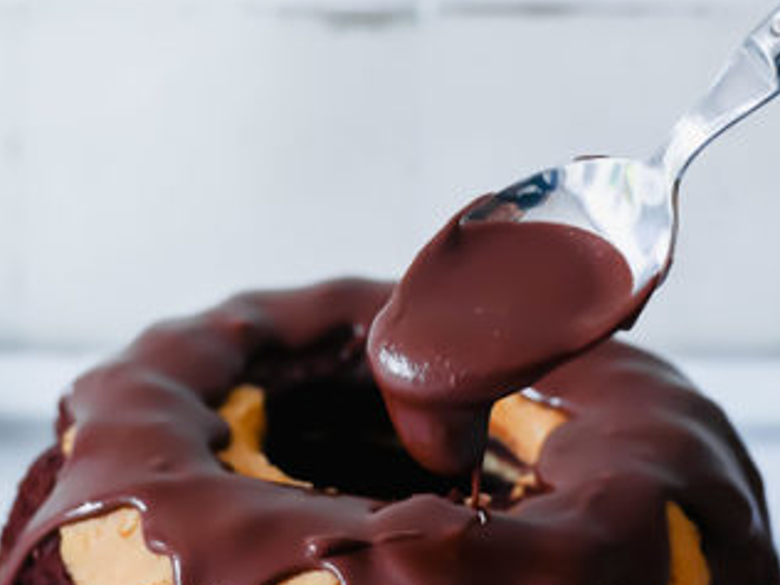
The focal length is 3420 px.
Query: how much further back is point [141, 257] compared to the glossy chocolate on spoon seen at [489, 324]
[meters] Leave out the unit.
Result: 0.329
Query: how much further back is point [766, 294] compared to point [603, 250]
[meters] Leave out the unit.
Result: 0.306
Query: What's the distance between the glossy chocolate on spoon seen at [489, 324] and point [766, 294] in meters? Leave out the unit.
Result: 0.355
